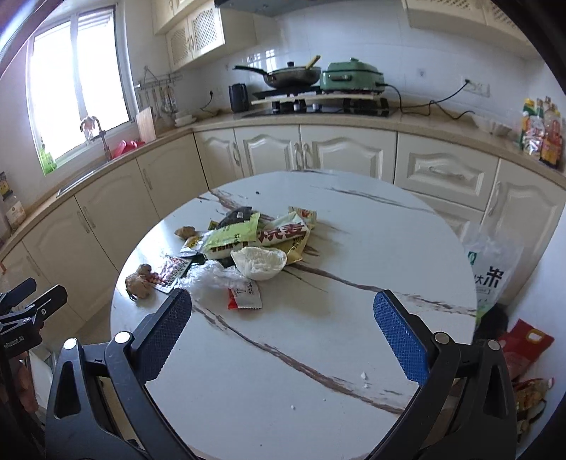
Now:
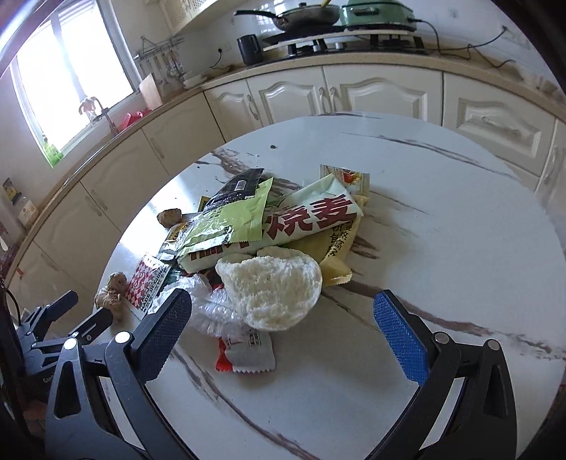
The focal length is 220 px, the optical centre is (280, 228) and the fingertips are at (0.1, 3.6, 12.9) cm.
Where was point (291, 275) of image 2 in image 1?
[272, 255]
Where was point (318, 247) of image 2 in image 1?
[285, 247]
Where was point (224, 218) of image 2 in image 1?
[233, 230]
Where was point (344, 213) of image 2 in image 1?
[299, 231]
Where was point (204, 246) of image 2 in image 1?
[222, 244]
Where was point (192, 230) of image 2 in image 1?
[210, 237]
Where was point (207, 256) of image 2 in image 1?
[222, 249]
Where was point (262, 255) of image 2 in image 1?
[257, 247]
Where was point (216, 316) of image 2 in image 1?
[231, 276]
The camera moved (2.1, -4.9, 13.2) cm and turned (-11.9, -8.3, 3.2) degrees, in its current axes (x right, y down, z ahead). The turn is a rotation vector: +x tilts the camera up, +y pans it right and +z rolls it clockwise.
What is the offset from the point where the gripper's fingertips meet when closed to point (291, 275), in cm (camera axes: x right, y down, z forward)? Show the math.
Match in image 1: (272, 255)
Lens distortion: small
With the camera's turn undone = (272, 255) rotated by (11.9, 8.3, -3.2) degrees = (304, 209)
Shift in y = 209 − 275 = -66 px
Pixels from centre = 209 − 228 = -19 px
Depth = (focal length × move down − pixels from centre × move ahead) ÷ shift = (220 × (-4.9) − (-19) × 13.2) ÷ (-66) = (-1078 − (-250.8)) ÷ (-66) = -827.2 ÷ (-66) = 12.5 cm
Right of the camera = (x − centre x) × depth ÷ focal length = (291 − 280) × 12.5 ÷ 220 = 0.6 cm
Down from the camera = (y − centre y) × depth ÷ focal length = (275 − 228) × 12.5 ÷ 220 = 2.7 cm
From the fingertips = (right, down, depth) − fingertips = (0.6, 2.7, 12.5) − (0.1, 3.6, 12.9) = (0.5, -0.9, -0.4) cm
Would closing now pinch that exact spot? yes
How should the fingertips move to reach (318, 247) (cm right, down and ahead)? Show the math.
Match in image 1: (285, 247)
Lens distortion: small
With the camera's turn undone = (285, 247) rotated by (11.9, 8.3, -3.2) degrees = (317, 200)
Shift in y = 200 − 247 = -47 px
Pixels from centre = 200 − 228 = -28 px
Depth = (focal length × move down − pixels from centre × move ahead) ÷ shift = (220 × (-4.9) − (-28) × 13.2) ÷ (-47) = (-1078 − (-369.6)) ÷ (-47) = -708.4 ÷ (-47) = 15.1 cm
Right of the camera = (x − centre x) × depth ÷ focal length = (318 − 280) × 15.1 ÷ 220 = 2.6 cm
Down from the camera = (y − centre y) × depth ÷ focal length = (247 − 228) × 15.1 ÷ 220 = 1.3 cm
From the fingertips = (right, down, depth) − fingertips = (2.6, 1.3, 15.1) − (0.1, 3.6, 12.9) = (2.5, -2.3, 2.2) cm
Would closing now pinch that exact spot? no
